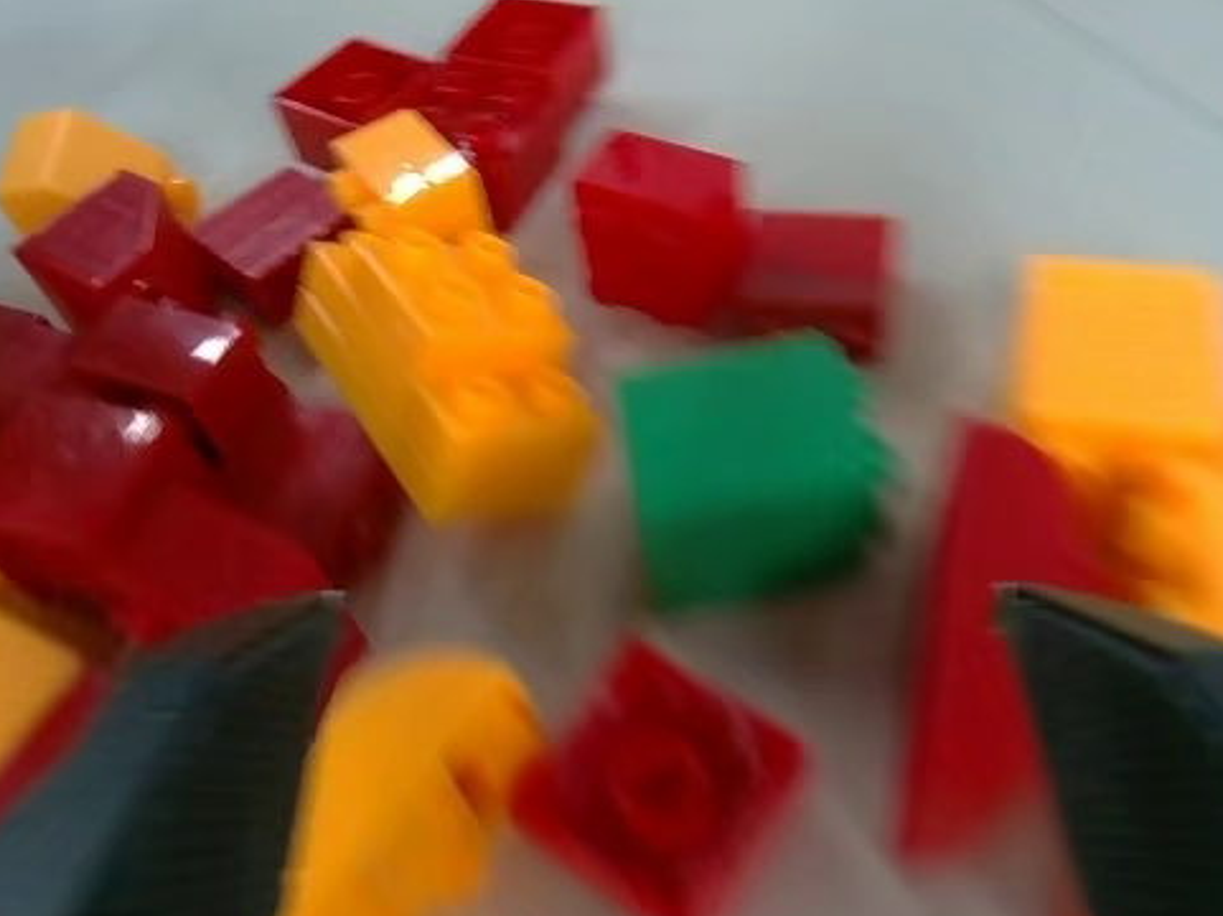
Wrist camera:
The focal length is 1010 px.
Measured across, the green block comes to 4 cm.
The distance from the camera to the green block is 15 cm.
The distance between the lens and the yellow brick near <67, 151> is 22 cm.
